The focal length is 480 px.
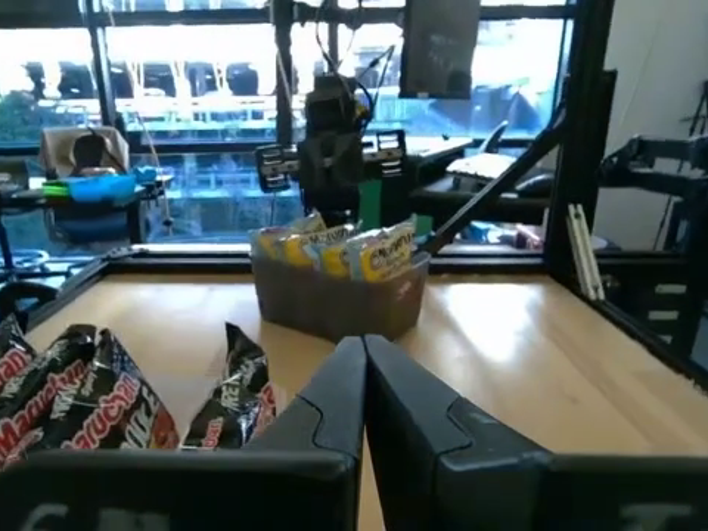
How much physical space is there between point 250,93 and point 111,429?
3.292 metres

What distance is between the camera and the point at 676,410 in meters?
0.445

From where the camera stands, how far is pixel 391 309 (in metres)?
0.531

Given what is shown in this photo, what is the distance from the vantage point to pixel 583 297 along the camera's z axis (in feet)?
2.365

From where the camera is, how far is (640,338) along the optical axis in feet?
1.920

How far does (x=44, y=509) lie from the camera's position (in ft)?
0.112

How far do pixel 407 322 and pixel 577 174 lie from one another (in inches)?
15.47

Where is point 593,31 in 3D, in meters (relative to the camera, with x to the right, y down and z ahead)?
(0.340, -0.334, 0.708)

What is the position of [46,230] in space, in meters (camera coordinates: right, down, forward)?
(-2.132, -0.241, 3.130)

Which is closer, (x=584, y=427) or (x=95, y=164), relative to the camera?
(x=584, y=427)

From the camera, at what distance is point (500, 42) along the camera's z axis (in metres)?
3.236

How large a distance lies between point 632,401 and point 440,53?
983 mm

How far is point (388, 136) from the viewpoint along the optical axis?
0.606m

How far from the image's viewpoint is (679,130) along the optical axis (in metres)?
2.958

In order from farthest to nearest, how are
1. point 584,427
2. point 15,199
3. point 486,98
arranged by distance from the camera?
point 486,98 > point 15,199 > point 584,427

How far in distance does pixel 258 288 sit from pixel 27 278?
10.205ft

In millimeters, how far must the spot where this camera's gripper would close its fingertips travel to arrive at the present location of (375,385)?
24

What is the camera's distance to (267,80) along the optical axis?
3.227 m

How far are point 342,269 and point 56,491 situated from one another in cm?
48.5

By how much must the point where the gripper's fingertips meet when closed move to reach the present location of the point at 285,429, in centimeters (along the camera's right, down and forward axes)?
(-1.0, 0.2, -4.7)

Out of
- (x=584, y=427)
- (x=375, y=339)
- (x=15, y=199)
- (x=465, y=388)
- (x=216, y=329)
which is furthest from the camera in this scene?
(x=15, y=199)

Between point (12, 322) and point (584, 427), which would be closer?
point (12, 322)

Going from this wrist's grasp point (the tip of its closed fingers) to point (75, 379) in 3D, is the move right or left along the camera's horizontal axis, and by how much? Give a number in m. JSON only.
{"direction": "left", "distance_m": 0.166}

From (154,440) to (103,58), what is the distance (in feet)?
11.640

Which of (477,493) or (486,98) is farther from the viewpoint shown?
(486,98)

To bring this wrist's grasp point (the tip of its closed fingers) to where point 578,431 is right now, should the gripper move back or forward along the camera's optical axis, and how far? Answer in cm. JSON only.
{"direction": "forward", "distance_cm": 30.0}

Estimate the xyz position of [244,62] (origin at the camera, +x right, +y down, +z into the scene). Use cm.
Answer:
(-74.8, -137.3, 318.4)
